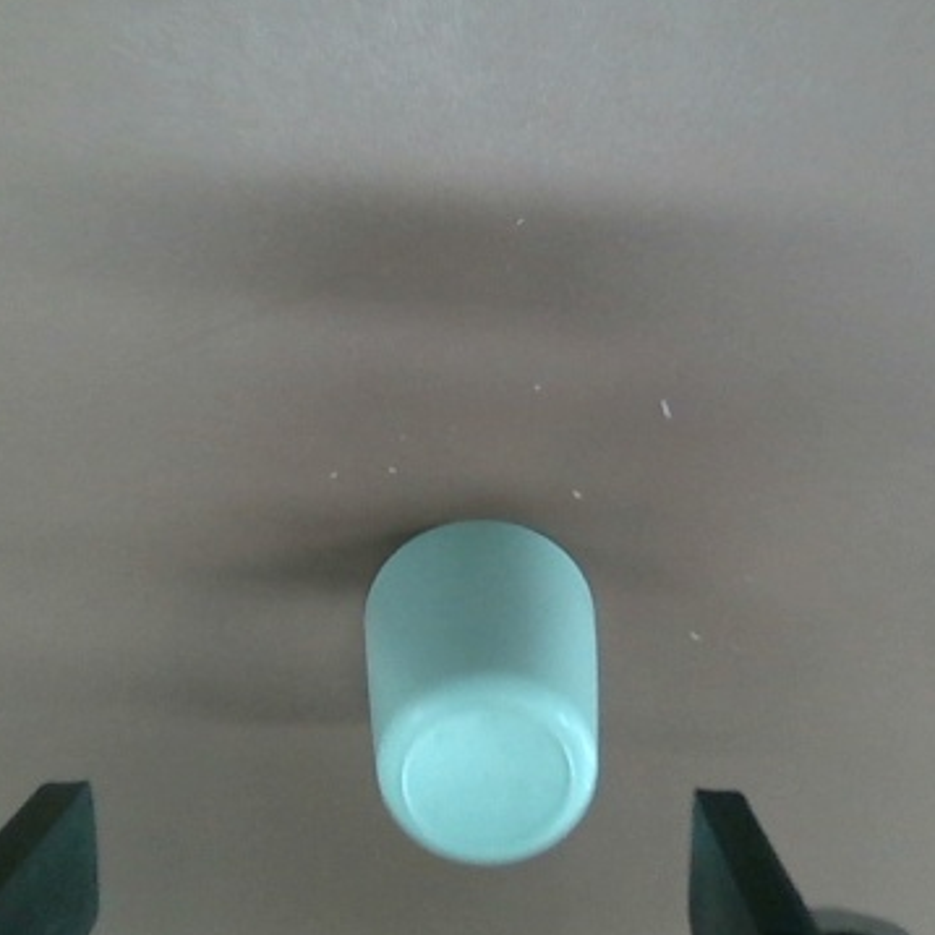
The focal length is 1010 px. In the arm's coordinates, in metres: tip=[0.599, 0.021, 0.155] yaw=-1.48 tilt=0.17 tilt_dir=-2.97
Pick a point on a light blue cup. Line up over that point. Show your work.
Light blue cup: at (479, 609)
Spot straight below the gripper: (424, 491)
Gap right in the image: about 0.016 m
Gap up in the image: about -0.019 m
Image right, in the arm's axes = (cos(yaw), sin(yaw)) = (cos(-1.48), sin(-1.48)) = (0.091, -0.996)
Image up, in the arm's axes = (-sin(yaw), cos(yaw)) = (0.996, 0.091)
Move = gap right * image right + gap up * image up = 0.016 * (0.091, -0.996) + (-0.019) * (0.996, 0.091) = (-0.017, -0.018) m
Target = tip + move = (0.599, 0.021) + (-0.017, -0.018) = (0.582, 0.003) m
Distance to move = sqrt((-0.017)^2 + (-0.018)^2) = 0.025 m
Already lined up (within 0.02 m)? 0.025 >= 0.02, so no
